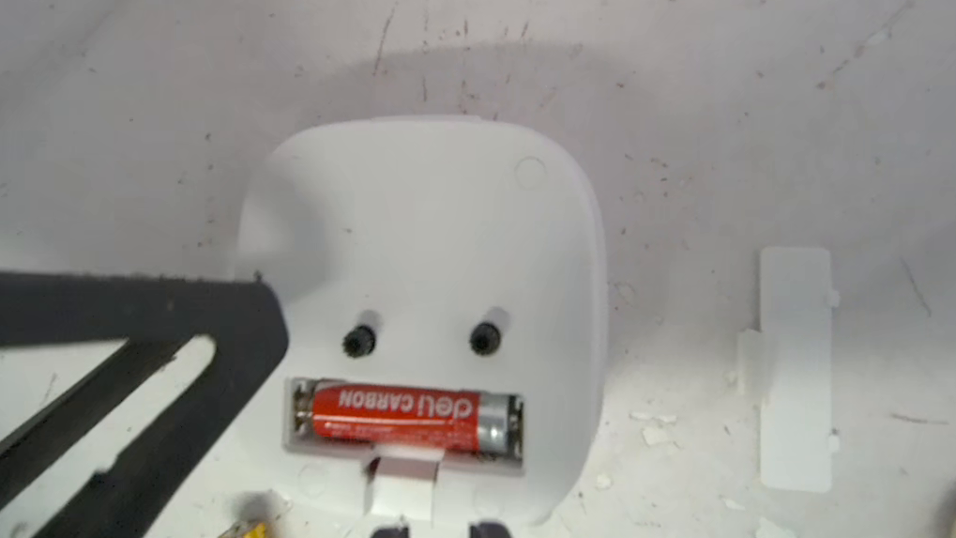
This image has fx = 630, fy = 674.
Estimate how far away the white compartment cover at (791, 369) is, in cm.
15.6
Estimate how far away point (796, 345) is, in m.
0.165
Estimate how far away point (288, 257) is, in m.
0.155
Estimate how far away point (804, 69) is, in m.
0.169
